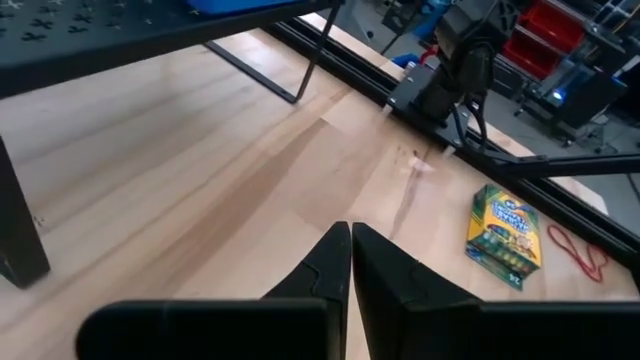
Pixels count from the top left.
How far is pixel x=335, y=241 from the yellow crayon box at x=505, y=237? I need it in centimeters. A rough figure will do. approx. 33 cm
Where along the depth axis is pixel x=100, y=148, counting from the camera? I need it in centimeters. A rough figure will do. approx. 26 cm
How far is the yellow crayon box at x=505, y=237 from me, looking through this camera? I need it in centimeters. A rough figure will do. approx. 35 cm
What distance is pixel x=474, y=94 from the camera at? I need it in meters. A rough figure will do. approx. 0.44 m
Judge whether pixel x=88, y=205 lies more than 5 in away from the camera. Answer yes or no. yes
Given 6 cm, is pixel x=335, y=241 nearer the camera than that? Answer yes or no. no
